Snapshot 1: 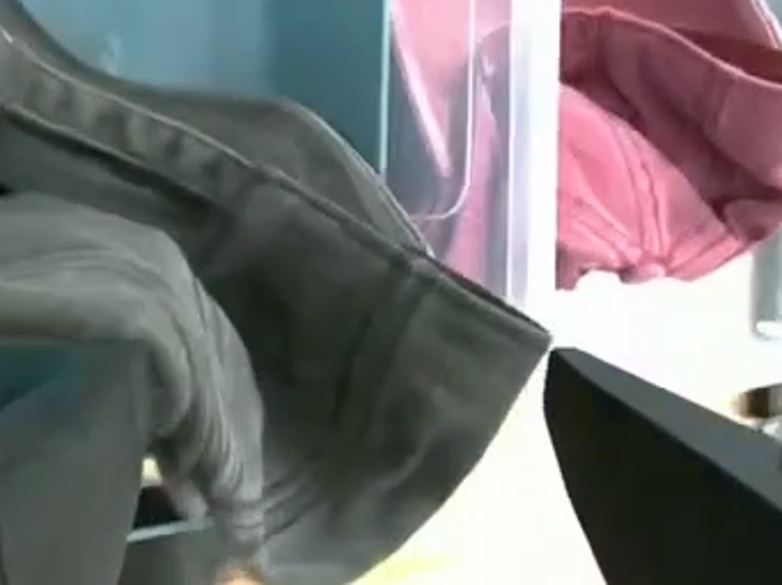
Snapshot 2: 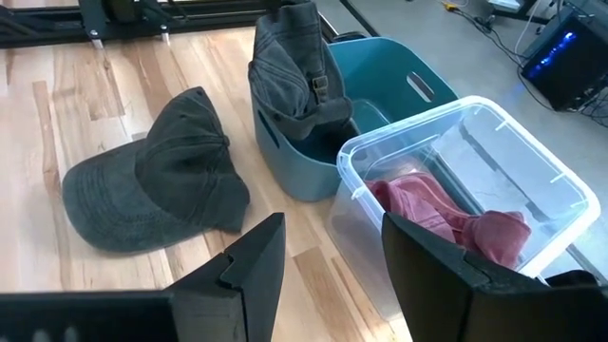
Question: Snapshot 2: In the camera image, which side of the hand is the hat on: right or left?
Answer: Left.

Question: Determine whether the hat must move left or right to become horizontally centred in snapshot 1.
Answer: Left.

